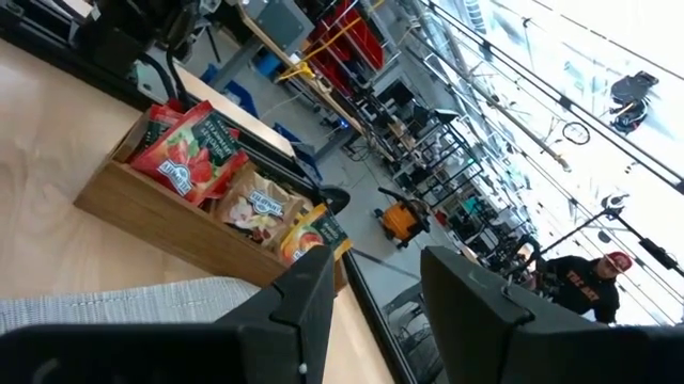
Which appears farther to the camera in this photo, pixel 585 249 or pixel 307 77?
pixel 585 249

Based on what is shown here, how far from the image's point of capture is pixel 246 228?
0.307 meters

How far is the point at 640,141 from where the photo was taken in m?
3.453

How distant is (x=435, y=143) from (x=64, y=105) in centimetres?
478.9

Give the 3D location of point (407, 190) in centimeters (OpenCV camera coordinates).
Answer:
(87.4, -4.5, 481.5)

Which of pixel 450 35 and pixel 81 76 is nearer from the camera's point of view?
pixel 81 76

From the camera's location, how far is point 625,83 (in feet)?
11.121

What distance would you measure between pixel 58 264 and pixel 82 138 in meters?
0.132

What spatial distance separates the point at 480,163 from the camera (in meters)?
4.728

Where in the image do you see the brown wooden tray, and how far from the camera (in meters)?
(184, 221), 0.277 meters

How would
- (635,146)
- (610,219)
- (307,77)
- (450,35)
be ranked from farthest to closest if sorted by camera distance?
(450,35) → (610,219) → (635,146) → (307,77)

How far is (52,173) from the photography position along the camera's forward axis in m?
0.251

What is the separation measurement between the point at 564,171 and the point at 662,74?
1.403 metres

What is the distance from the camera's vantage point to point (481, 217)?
15.068 ft

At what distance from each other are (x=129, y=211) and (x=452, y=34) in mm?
5476

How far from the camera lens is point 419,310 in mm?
2804

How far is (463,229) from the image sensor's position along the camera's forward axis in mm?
4614

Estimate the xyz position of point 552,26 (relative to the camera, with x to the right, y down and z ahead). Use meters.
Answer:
(2.359, -1.911, 3.904)
